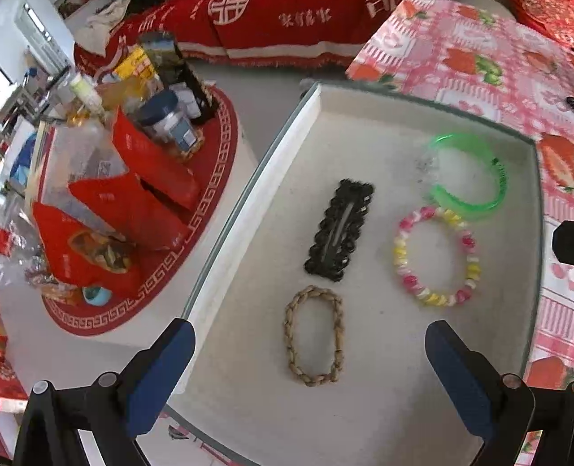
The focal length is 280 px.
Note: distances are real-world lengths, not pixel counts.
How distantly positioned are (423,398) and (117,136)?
1.543ft

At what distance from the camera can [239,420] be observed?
0.506 ft

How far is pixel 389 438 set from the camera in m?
0.128

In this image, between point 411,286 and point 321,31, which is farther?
point 321,31

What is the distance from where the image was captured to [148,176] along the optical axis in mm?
386

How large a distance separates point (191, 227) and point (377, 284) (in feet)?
1.294

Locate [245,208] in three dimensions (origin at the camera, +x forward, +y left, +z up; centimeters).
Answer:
(19.1, 2.9, 1.7)

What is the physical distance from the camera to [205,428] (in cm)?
13.9

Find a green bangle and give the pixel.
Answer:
[467, 176]

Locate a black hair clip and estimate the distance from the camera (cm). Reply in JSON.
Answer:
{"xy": [339, 228], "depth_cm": 18.6}

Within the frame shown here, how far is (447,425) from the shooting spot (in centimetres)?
12.1

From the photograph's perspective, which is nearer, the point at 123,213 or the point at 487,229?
the point at 487,229

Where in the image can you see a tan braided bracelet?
(313,336)

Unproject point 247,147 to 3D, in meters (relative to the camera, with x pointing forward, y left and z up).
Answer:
(0.603, 0.092, 0.193)

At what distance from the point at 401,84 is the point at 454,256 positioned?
0.207 meters

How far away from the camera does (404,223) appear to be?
0.179 meters

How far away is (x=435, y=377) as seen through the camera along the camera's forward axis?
13.7 cm

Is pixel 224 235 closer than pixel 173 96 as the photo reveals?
Yes

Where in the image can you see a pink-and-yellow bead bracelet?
[436,263]

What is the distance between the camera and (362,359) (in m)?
0.154

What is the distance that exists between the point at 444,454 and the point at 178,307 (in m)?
0.515

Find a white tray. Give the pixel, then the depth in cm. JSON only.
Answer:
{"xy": [261, 384], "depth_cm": 16.2}
